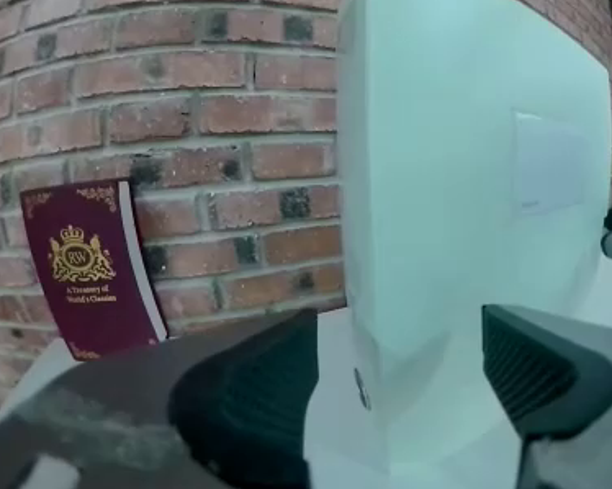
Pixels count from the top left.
farther object (point 195,90 | point 442,28): point 195,90
camera depth of point 444,97: 66 mm
camera range to point 414,7: 54 mm
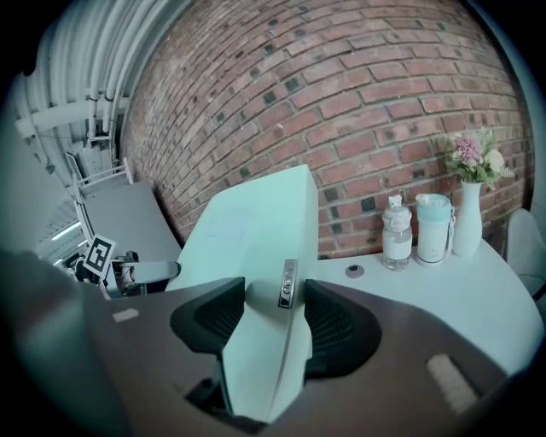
farther object (point 286,125 | point 307,247): point 286,125
camera depth of point 304,249: 104 mm
camera range to point 373,206: 331 mm
